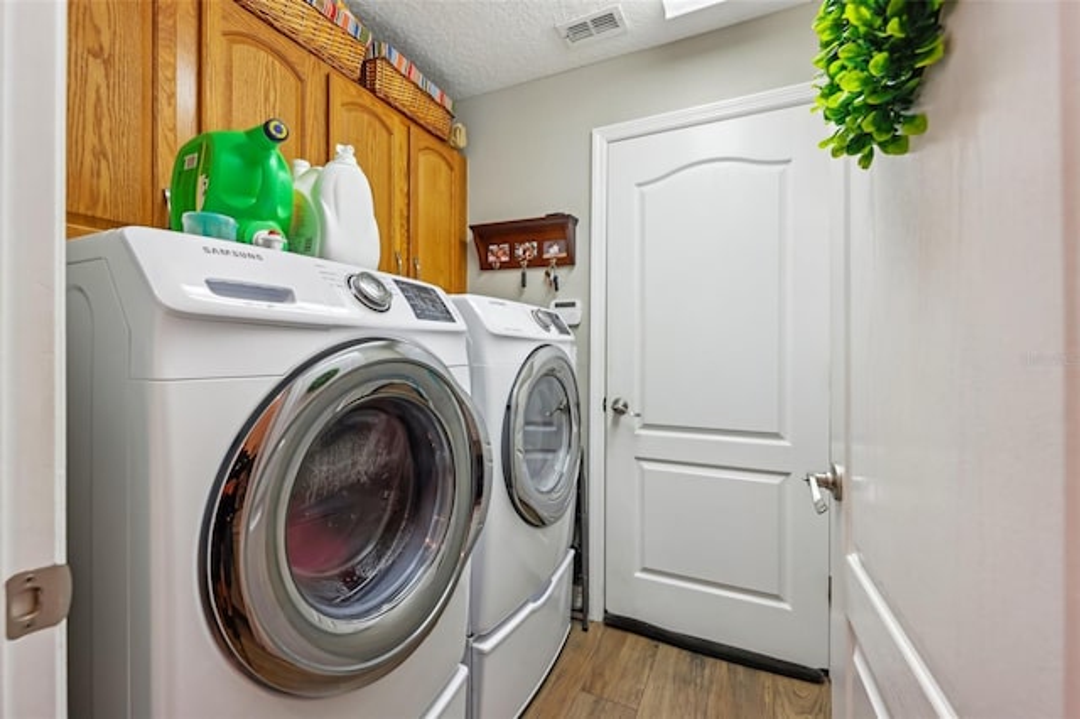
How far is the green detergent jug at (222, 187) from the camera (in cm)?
97.0
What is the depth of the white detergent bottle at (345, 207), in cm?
113.5
